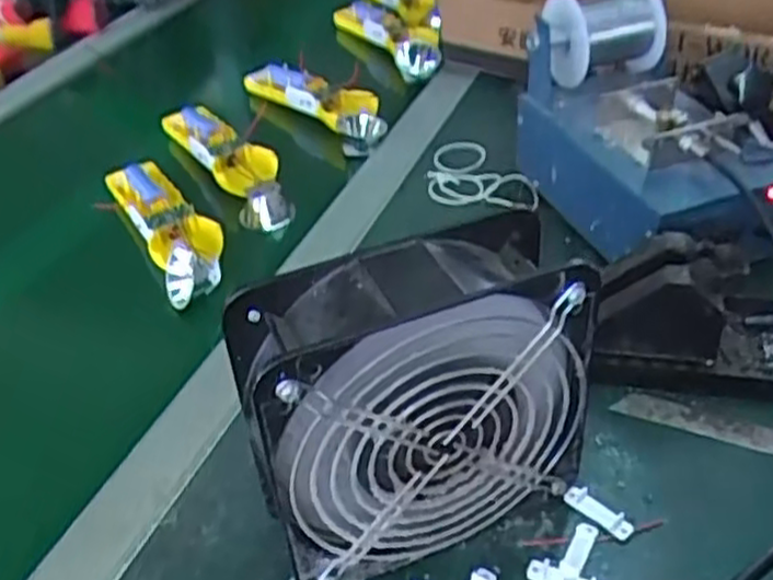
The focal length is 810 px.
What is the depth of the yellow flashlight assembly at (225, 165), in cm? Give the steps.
Edges: (186, 105), (286, 226)
True span ≈ 13.8 cm
Span in the image = √((286 − 186)² + (226 − 105)²) = 157 px
Distance from the camera = focal length × true span / span in the image = 810 × 13.8 / 157 = 71.2 cm
